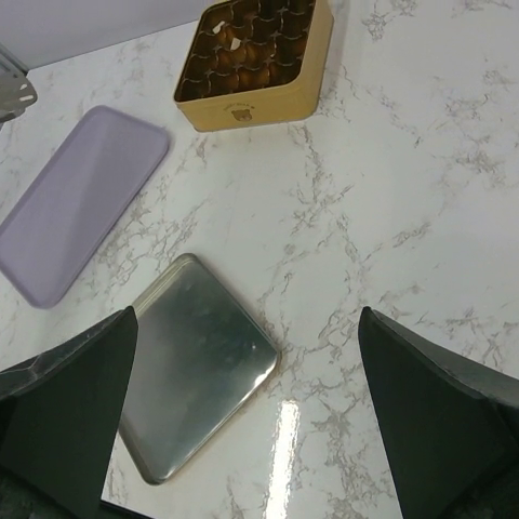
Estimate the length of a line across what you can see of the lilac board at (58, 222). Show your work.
Real size ≈ 31.1 cm
Opposite edges: (14, 284), (135, 118)
Size in pixels = √((135 - 14)² + (284 - 118)²) = 205 px
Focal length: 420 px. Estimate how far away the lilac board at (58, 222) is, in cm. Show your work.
Distance from the camera = focal length · real size / size in pixels = 420 · 31.1 / 205 = 63.7 cm
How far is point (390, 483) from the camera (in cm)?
33.1
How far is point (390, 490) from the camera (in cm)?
32.9
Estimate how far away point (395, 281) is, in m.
0.392
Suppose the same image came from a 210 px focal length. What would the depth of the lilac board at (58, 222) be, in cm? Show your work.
Distance from the camera = focal length · real size / size in pixels = 210 · 31.1 / 205 = 31.9 cm
